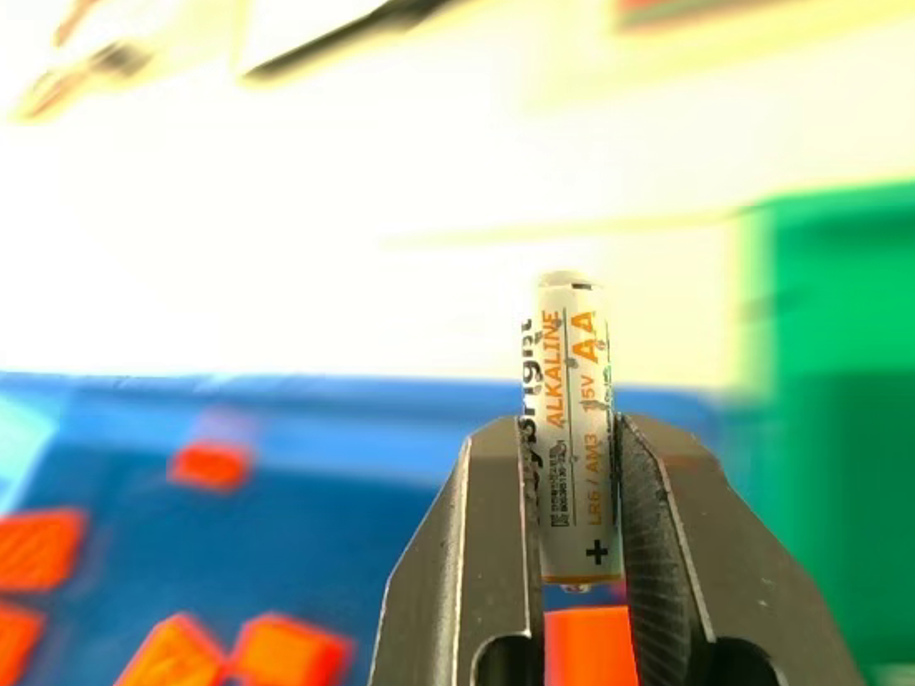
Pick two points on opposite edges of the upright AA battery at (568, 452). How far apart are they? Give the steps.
Physical size ≈ 4.5 cm
Opposite edges: (560, 271), (574, 584)
Size in pixels = √((574 − 560)² + (584 − 271)²) = 313 px
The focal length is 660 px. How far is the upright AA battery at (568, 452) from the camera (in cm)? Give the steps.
Depth = focal length × physical size / size in pixels = 660 × 4.5 / 313 = 9.5 cm
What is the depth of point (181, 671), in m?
0.228
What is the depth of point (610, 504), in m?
0.090
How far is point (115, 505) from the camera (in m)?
0.283
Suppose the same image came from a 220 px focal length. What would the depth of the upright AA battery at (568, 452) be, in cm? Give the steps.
Depth = focal length × physical size / size in pixels = 220 × 4.5 / 313 = 3.2 cm
